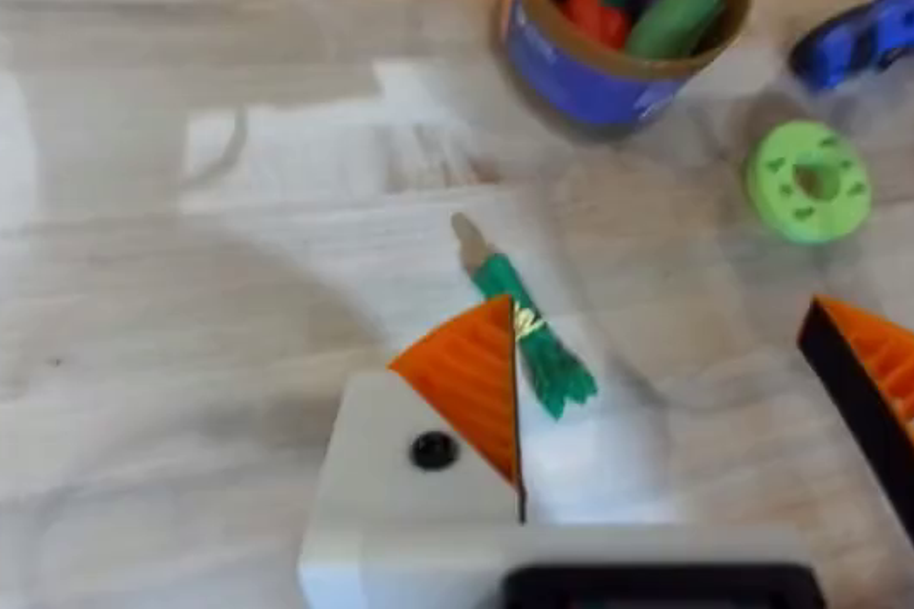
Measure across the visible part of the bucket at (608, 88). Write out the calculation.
Real span: about 12.1 cm
Edge pixels: (509, 60), (712, 60)
Span in pixels = 712 - 509 = 203 px
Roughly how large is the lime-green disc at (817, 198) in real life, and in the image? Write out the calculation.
Real span: about 8.7 cm
Edge pixels: (775, 128), (840, 237)
Span in pixels = sqrt((840 - 775)^2 + (237 - 128)^2) = 127 px
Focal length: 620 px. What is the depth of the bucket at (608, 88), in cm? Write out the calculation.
Depth = focal length * real span / span in pixels = 620 * 12.1 / 203 = 37.0 cm
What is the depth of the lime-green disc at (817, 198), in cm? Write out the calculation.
Depth = focal length * real span / span in pixels = 620 * 8.7 / 127 = 42.5 cm
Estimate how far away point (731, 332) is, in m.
0.41
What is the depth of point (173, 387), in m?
0.32
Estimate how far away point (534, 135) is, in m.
0.41
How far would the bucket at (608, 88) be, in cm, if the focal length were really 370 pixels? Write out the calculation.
Depth = focal length * real span / span in pixels = 370 * 12.1 / 203 = 22.1 cm
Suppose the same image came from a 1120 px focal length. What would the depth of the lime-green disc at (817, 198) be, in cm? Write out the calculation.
Depth = focal length * real span / span in pixels = 1120 * 8.7 / 127 = 76.7 cm
